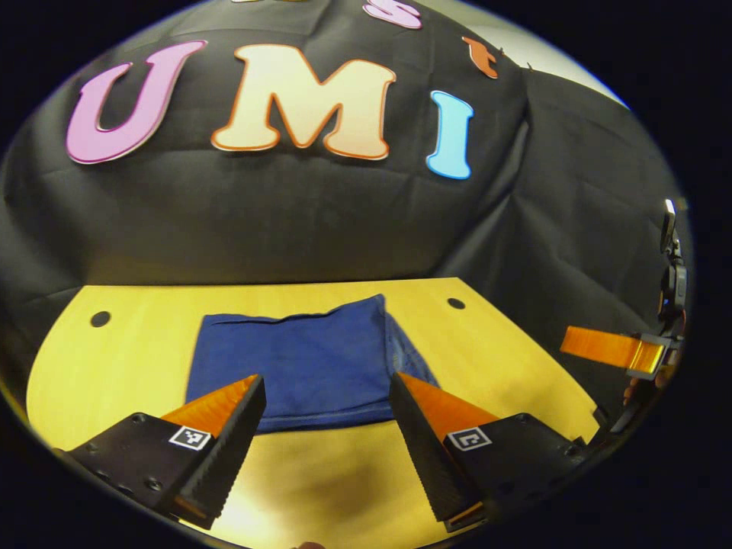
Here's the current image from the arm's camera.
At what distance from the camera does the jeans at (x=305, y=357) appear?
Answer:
39.0 cm
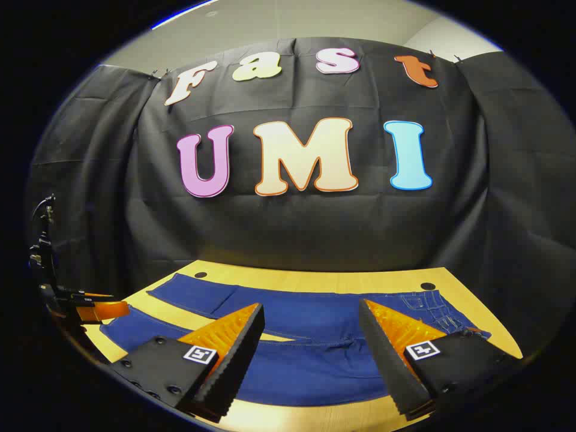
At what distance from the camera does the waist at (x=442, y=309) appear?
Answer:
31.7 cm
